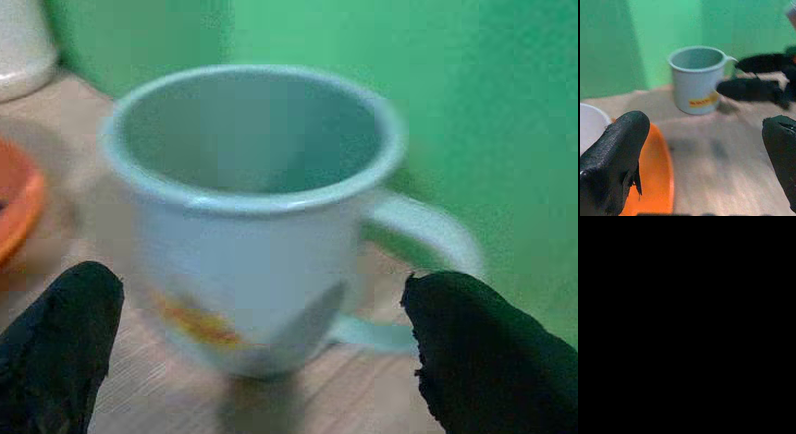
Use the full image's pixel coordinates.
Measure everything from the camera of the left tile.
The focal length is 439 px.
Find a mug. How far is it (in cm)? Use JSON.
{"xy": [253, 213], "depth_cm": 10.7}
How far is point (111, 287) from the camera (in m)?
0.095
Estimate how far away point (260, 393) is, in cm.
15.1
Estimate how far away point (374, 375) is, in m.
0.155
